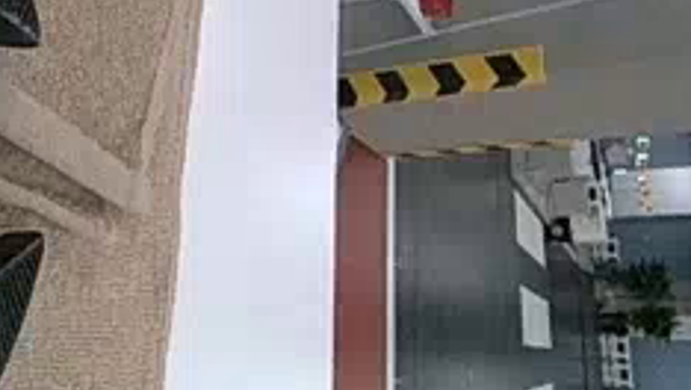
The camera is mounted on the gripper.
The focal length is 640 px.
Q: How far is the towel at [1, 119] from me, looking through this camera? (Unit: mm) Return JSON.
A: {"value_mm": 196}
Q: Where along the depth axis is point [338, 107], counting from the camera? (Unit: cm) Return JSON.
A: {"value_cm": 231.7}
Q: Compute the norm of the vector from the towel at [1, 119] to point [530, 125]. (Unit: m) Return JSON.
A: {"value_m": 2.445}
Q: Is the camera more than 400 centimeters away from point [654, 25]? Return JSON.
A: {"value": false}
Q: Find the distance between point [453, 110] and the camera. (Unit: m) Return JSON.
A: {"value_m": 2.329}
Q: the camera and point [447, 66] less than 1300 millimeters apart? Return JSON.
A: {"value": false}
